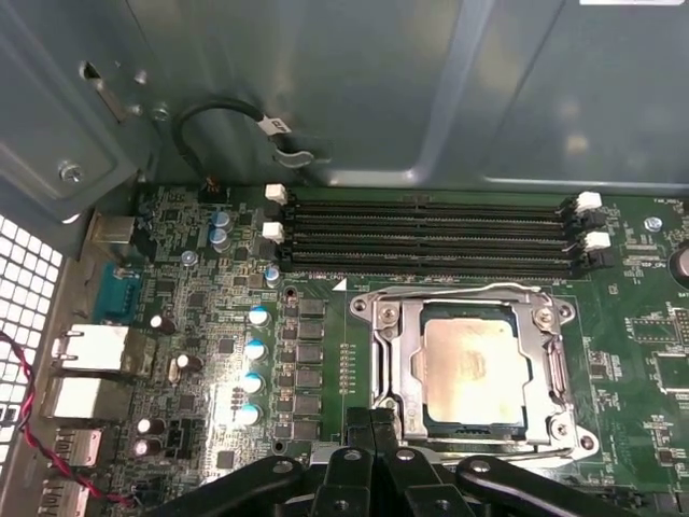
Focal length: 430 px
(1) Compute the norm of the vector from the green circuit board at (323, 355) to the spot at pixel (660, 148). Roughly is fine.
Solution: 7 inches
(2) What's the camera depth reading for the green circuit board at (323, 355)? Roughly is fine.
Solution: 7 inches
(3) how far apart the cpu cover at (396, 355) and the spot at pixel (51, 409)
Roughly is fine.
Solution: 5 inches
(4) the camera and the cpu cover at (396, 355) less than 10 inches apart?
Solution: yes
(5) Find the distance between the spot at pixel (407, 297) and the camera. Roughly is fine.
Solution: 8 inches
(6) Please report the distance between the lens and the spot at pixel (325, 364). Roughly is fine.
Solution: 7 inches
